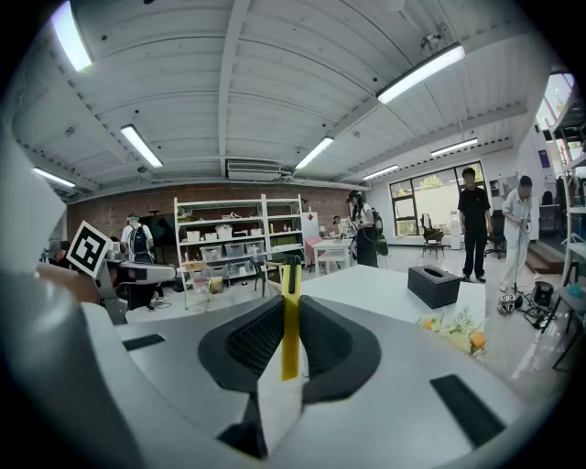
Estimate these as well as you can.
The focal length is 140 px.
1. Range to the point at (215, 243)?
roughly 302.7 centimeters
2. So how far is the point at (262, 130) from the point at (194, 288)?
roughly 325.5 centimeters
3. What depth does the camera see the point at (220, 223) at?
roughly 310.4 centimeters
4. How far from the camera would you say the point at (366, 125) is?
roughly 205.6 centimeters
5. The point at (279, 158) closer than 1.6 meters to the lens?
no
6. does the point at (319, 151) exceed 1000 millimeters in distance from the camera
yes
